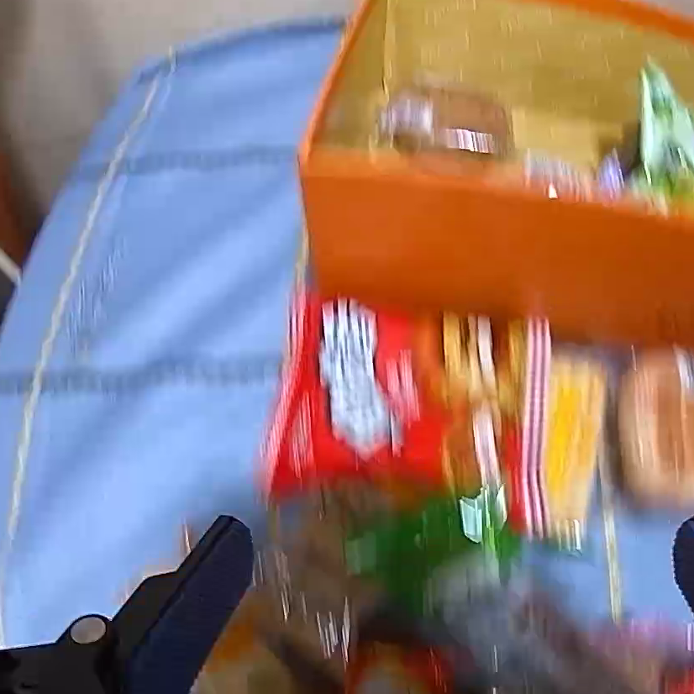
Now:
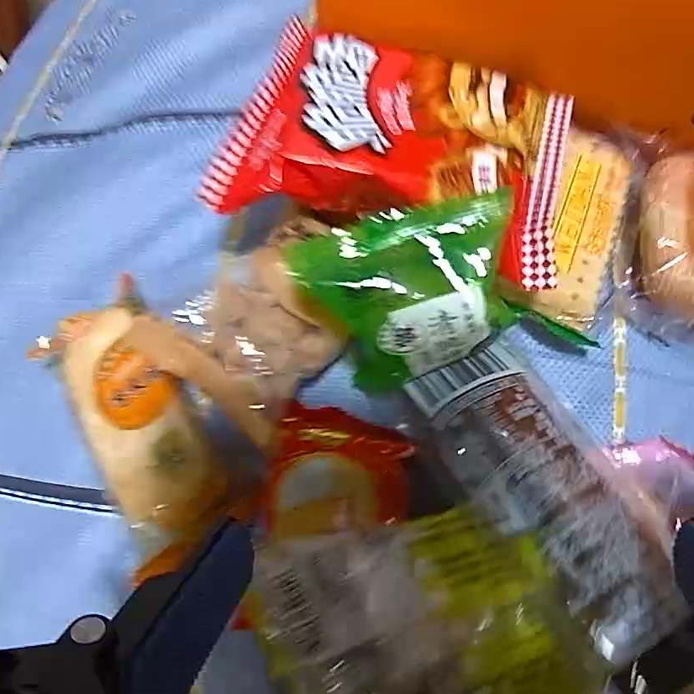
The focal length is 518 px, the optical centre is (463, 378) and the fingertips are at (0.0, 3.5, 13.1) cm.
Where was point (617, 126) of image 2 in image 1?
[590, 333]
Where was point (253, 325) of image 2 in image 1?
[312, 580]
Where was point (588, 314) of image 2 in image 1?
[581, 519]
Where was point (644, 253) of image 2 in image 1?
[624, 455]
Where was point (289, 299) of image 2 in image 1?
[338, 563]
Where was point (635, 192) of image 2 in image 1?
[612, 403]
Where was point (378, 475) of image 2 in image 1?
[428, 683]
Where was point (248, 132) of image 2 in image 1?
[278, 430]
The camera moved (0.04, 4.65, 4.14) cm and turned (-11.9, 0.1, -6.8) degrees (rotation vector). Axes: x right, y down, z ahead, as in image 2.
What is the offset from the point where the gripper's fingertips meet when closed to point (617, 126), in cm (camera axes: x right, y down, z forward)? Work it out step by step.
In image 1: (590, 333)
Lens distortion: too large to triangulate
Estimated depth ≈ 20.0 cm
Right of the camera ≈ 6.7 cm
Down from the camera ≈ -11.0 cm
Offset = (right, down, depth) - fingertips = (6.7, -11.0, 20.0) - (0.0, 3.5, 13.1) = (6.7, -14.5, 6.9) cm
Would closing now pinch that exact spot? no
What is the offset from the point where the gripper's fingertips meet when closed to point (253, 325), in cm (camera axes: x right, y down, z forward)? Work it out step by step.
In image 1: (312, 580)
Lens distortion: too large to triangulate
Estimated depth ≈ 14.3 cm
Right of the camera ≈ -6.2 cm
Down from the camera ≈ -1.6 cm
Offset = (right, down, depth) - fingertips = (-6.2, -1.6, 14.3) - (0.0, 3.5, 13.1) = (-6.2, -5.1, 1.2) cm
Would closing now pinch that exact spot? no
